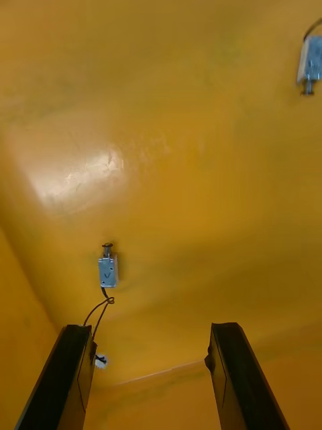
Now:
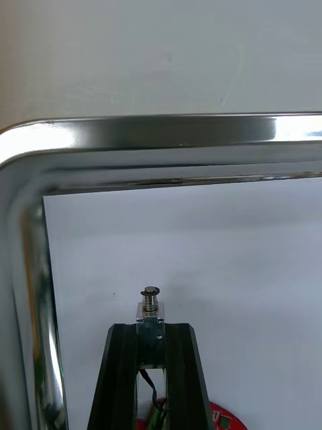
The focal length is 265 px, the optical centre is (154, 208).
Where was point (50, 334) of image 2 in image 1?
out of view
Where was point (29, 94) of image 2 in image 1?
out of view
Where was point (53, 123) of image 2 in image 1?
out of view
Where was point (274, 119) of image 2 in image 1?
out of view
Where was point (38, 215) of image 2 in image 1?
out of view
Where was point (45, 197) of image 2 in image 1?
out of view
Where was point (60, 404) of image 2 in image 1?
out of view
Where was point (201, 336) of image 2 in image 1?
out of view
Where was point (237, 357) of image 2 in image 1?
out of view
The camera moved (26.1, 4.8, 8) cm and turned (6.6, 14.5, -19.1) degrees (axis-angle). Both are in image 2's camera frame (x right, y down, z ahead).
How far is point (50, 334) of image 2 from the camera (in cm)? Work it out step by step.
Match in image 1: out of view, so can't triangulate
Depth ≈ 12.1 cm
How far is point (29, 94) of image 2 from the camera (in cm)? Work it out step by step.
Match in image 1: out of view, so can't triangulate
Depth ≈ 11.6 cm
